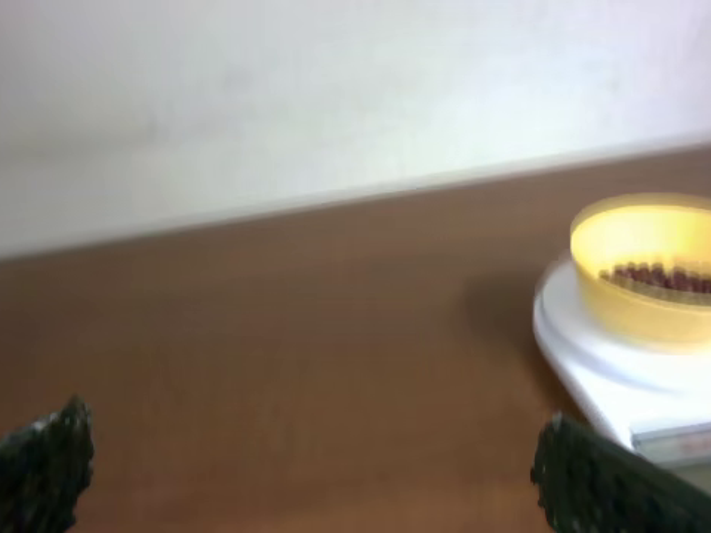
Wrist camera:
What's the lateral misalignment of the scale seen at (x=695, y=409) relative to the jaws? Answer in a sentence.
Seen from the wrist camera, the scale seen at (x=695, y=409) is offset from the fingertips by 21.0 centimetres to the right.
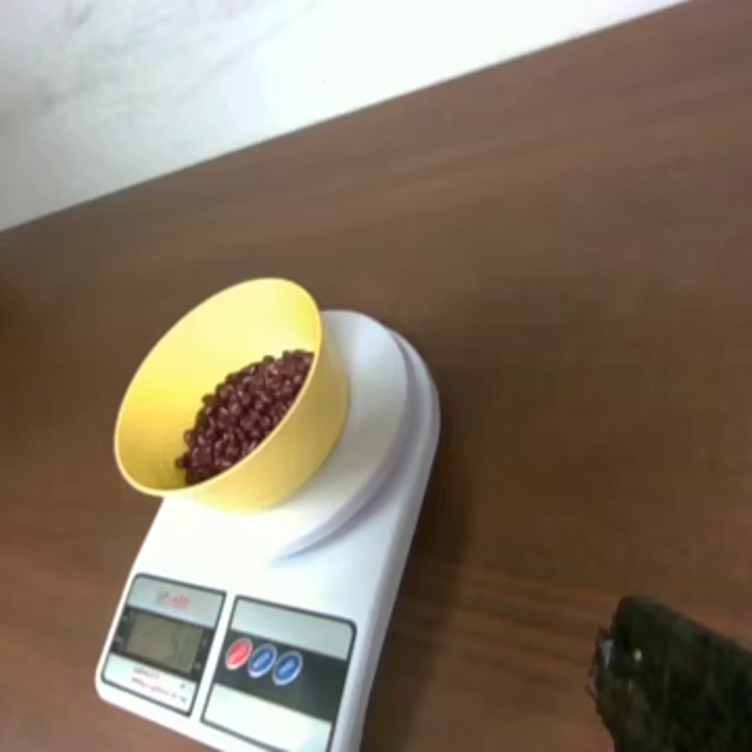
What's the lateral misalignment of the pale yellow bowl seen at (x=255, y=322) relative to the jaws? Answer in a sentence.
Seen from the wrist camera, the pale yellow bowl seen at (x=255, y=322) is offset from the fingertips by 1.9 centimetres to the left.
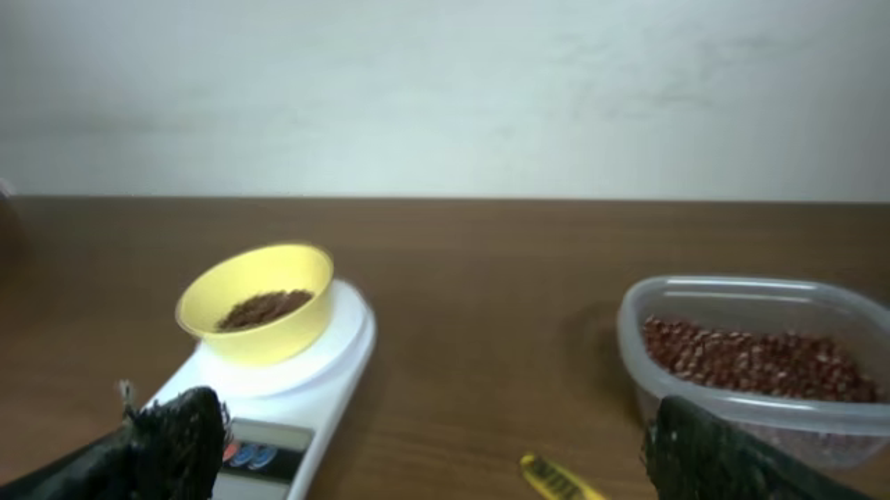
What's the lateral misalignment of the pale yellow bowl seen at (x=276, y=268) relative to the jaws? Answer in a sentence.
Seen from the wrist camera, the pale yellow bowl seen at (x=276, y=268) is offset from the fingertips by 15.4 centimetres to the left.
